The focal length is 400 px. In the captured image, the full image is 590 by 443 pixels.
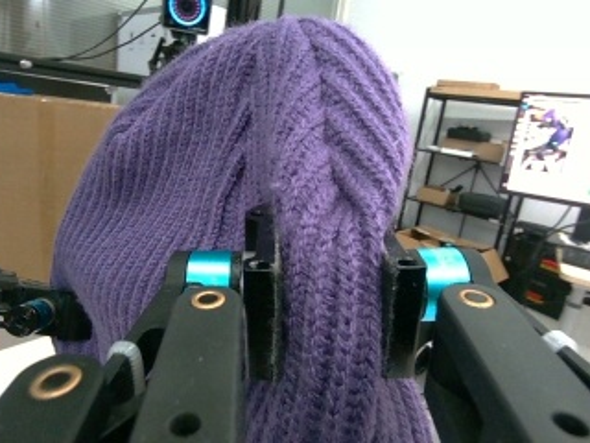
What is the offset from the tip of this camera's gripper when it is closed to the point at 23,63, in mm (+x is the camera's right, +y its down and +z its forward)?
(-640, -376, 786)

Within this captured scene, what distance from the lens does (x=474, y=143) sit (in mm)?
2924

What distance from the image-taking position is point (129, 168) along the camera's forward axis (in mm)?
155

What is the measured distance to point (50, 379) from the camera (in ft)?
0.176

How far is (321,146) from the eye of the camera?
8.8 cm

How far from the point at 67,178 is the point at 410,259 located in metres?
1.856

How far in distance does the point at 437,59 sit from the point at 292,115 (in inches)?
136.73

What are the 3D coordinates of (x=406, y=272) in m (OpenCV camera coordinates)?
(0.021, 0.010, 0.079)

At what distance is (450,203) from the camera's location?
2.974m

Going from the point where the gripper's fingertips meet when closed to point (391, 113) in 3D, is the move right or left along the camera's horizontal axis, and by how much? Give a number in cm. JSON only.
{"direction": "right", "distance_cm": 1.9}

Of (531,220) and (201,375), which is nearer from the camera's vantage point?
(201,375)

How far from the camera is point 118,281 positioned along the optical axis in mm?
148

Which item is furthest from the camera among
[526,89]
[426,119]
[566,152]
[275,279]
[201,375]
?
[426,119]

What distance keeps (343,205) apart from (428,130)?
3.452 metres

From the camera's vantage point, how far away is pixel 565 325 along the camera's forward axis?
5.053ft

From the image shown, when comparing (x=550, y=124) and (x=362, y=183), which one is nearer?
(x=362, y=183)

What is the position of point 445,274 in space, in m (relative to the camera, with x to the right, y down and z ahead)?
(0.030, 0.011, 0.082)

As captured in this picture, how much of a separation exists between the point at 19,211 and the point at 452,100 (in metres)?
2.886

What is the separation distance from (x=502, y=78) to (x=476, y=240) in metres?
1.165

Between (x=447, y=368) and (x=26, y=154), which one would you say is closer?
(x=447, y=368)

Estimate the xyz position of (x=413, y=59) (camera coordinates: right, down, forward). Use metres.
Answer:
(0.954, -1.300, 3.263)

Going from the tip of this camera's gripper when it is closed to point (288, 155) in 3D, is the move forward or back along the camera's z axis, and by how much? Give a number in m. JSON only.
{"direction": "back", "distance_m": 0.026}

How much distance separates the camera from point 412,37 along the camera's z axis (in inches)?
127.90

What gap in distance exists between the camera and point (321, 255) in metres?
0.082

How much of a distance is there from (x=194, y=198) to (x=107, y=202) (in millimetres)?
47

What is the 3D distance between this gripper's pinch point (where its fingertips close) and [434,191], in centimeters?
315.2

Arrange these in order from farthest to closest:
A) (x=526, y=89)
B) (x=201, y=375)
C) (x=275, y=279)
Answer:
(x=526, y=89), (x=275, y=279), (x=201, y=375)
